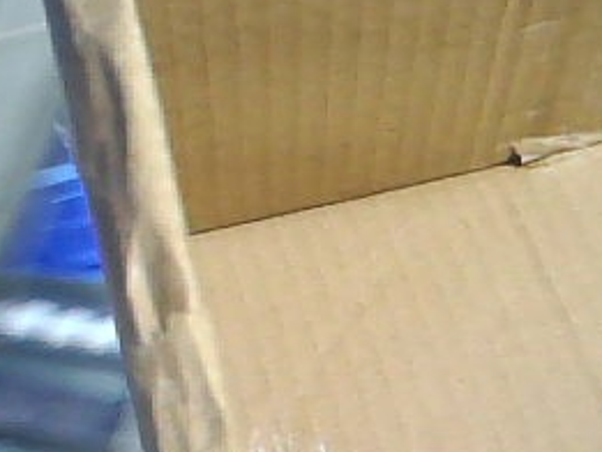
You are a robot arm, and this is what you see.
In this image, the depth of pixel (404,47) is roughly 29.8 centimetres.
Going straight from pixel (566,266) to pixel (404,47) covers 8.7 centimetres.
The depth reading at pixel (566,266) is 33.9 centimetres.
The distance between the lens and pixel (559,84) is 33.0 centimetres.
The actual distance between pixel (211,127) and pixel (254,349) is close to 6.5 centimetres.
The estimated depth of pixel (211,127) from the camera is 30.3 centimetres.
